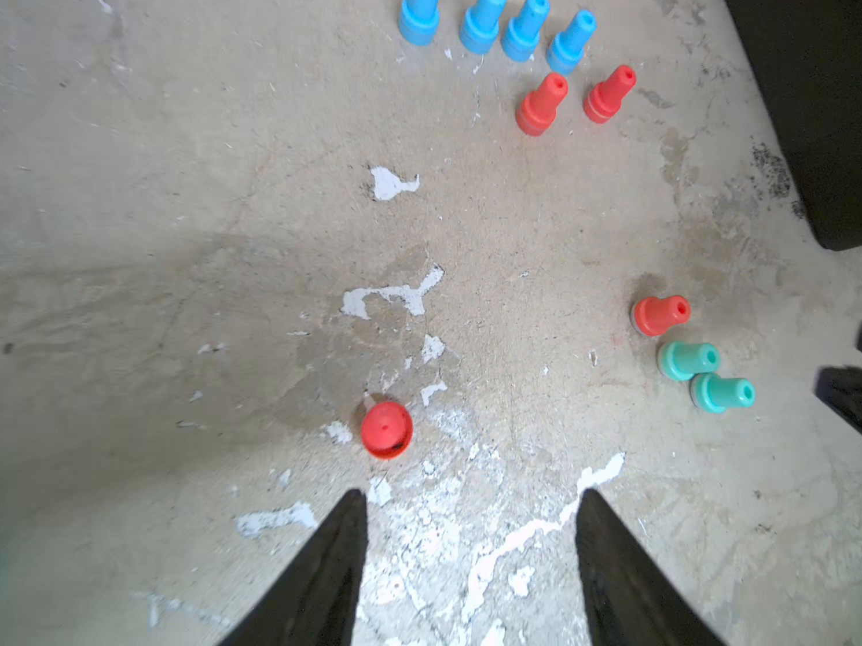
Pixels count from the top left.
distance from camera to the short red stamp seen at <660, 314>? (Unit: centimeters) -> Approx. 25.9 centimeters
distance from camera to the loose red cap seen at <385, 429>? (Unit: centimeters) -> Approx. 20.3 centimeters
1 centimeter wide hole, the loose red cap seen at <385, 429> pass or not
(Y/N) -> N
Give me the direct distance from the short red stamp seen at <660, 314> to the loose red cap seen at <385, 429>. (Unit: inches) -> Approx. 7.4 inches
